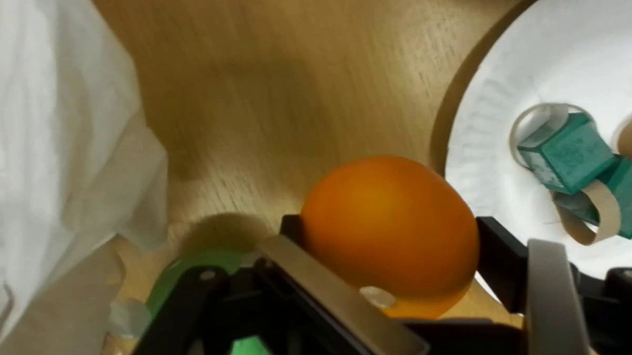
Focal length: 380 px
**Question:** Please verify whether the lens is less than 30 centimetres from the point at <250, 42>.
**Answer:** Yes

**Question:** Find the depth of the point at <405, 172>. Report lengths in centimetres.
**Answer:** 14.3 centimetres

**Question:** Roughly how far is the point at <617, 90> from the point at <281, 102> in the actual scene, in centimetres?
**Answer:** 20.5 centimetres

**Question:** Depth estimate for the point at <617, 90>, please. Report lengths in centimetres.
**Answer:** 23.5 centimetres

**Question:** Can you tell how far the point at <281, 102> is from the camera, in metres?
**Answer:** 0.223 metres

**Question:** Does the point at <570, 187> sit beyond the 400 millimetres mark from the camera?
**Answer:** No

